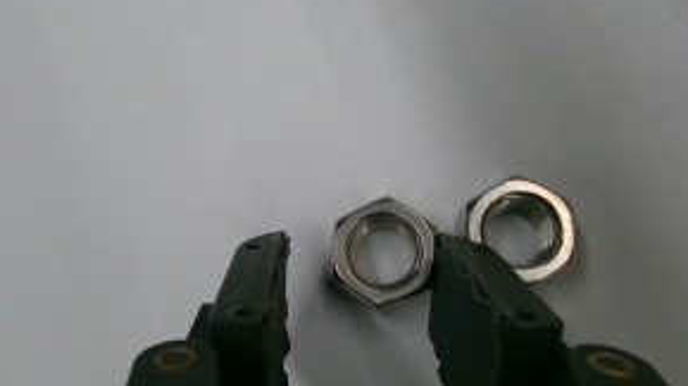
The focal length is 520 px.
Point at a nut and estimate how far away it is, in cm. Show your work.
Pixel: (384, 215)
Endpoints: (383, 198), (383, 306)
Size in the image = 306 - 198 = 108 px
Physical size ≈ 2.2 cm
Depth = focal length × physical size / size in the image = 520 × 2.2 / 108 = 10.6 cm
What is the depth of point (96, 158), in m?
0.127
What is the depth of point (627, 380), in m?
0.061
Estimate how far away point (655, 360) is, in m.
0.102
